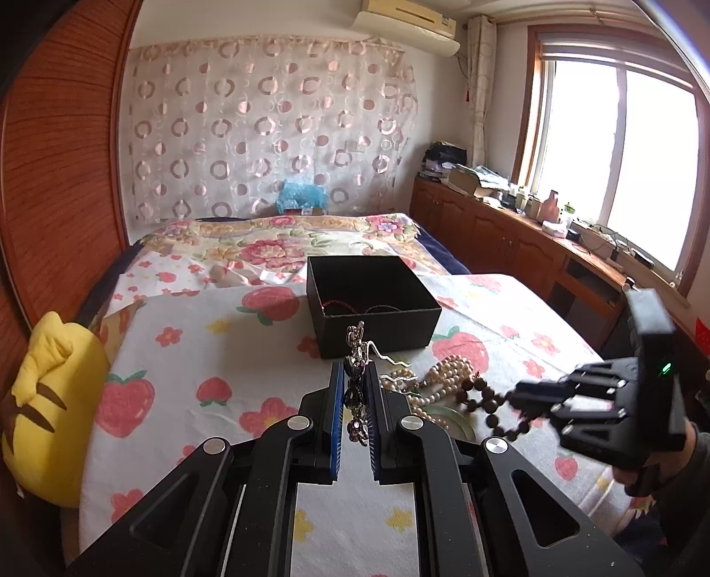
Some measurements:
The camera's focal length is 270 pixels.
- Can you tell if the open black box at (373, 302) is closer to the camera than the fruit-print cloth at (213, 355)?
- No.
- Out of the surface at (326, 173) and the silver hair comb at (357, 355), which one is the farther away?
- I think the surface at (326, 173).
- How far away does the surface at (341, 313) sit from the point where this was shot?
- I'd say 33.7cm.
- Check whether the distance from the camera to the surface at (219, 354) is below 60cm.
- Yes.
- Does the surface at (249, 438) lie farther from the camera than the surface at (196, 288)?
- No.
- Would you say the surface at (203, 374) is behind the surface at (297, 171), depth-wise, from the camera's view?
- No.
